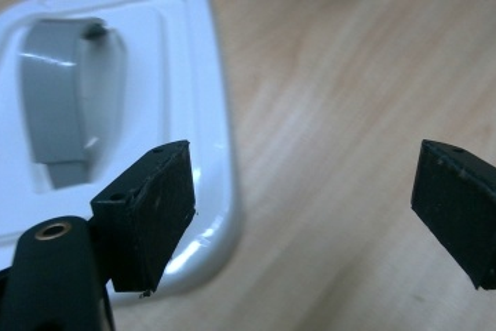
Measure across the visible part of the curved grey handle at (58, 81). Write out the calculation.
Physical size ≈ 7.5 cm
Edges: (47, 166), (67, 20)
Size in pixels = √((67 − 47)² + (166 − 20)²) = 147 px
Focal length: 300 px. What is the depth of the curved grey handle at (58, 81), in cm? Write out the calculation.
Depth = focal length × physical size ÷ size in pixels = 300 × 7.5 ÷ 147 = 15.3 cm
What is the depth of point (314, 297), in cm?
13.0
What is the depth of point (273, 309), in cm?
12.9
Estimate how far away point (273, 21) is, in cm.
22.2
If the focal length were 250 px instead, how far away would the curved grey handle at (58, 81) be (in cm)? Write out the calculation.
Depth = focal length × physical size ÷ size in pixels = 250 × 7.5 ÷ 147 = 12.8 cm
